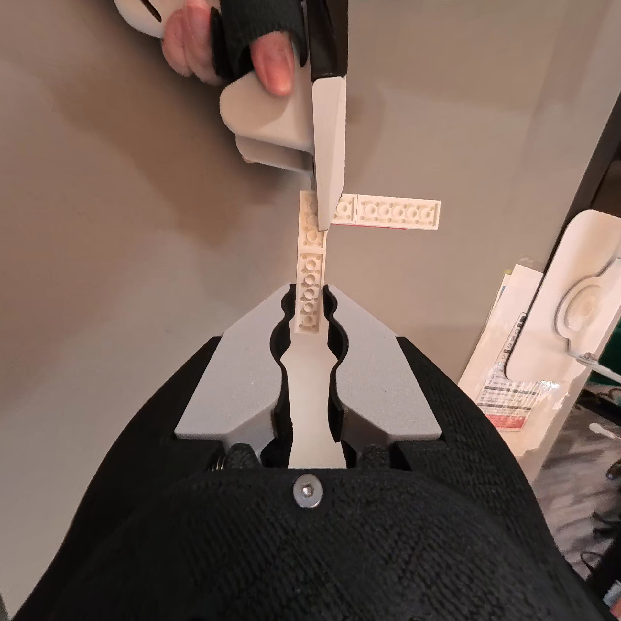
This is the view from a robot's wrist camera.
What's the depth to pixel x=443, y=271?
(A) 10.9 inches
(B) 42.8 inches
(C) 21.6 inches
(A) 10.9 inches

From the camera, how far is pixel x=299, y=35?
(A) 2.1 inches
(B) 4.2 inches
(B) 4.2 inches

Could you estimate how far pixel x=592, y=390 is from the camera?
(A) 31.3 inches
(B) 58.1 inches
(B) 58.1 inches

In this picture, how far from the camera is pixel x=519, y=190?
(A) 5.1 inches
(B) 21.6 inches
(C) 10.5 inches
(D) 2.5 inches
(C) 10.5 inches

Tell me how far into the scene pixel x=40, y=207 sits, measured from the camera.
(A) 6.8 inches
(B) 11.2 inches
(A) 6.8 inches

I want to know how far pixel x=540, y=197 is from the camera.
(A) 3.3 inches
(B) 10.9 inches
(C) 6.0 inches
(B) 10.9 inches

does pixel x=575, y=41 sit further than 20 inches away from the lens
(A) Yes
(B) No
(B) No

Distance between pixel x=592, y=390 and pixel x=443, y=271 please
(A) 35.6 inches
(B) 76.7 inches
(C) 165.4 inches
(B) 76.7 inches

